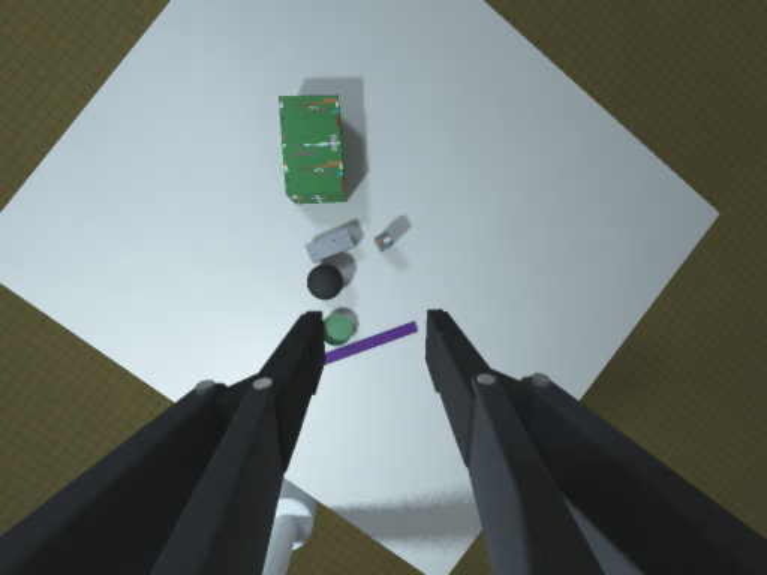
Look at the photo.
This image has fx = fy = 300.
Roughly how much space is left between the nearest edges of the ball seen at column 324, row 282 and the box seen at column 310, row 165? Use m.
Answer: Approx. 0.10 m.
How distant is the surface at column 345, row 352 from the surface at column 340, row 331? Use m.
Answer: Approx. 0.04 m.
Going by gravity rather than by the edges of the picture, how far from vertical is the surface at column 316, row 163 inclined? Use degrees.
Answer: Approx. 90°.
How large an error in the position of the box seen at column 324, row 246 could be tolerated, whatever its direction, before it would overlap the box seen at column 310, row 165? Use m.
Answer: Approx. 0.05 m.
